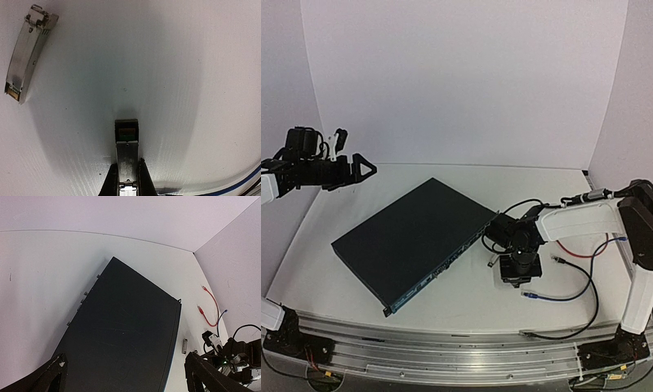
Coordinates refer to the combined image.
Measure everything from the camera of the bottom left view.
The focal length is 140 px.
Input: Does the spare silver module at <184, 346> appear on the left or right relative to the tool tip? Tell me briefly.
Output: From what I can see, right.
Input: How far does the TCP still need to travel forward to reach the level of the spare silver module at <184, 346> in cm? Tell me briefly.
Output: 25.8 cm or so.
